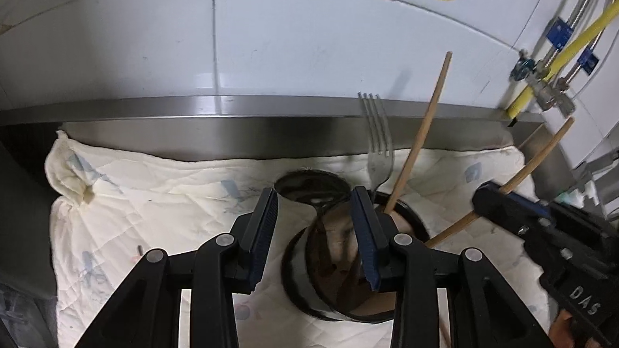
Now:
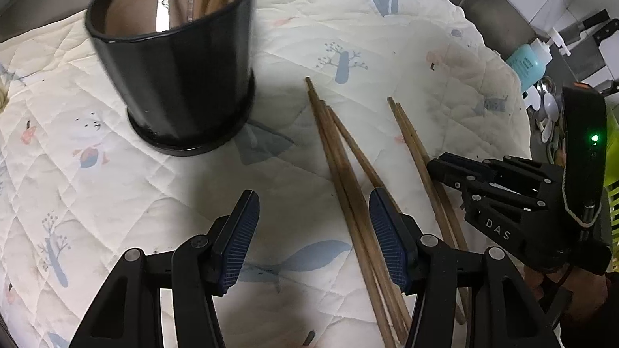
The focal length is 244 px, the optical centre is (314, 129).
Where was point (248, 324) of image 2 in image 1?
out of view
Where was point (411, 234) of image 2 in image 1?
on the gripper
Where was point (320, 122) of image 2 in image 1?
hidden
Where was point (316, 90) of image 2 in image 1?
hidden
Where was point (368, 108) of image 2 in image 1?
hidden
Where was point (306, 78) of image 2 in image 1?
hidden
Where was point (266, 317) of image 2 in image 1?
out of view
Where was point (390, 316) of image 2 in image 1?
out of view
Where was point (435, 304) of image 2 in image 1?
on the gripper
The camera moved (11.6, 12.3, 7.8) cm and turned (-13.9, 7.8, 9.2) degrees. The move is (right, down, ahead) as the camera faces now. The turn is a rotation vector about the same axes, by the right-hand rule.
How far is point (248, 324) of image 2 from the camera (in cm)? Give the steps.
Same point in image 1: out of view, so can't triangulate
Estimated depth ≈ 11.9 cm
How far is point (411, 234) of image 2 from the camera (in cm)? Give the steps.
Same point in image 1: it moves with the camera, so can't triangulate
Estimated depth ≈ 8.1 cm
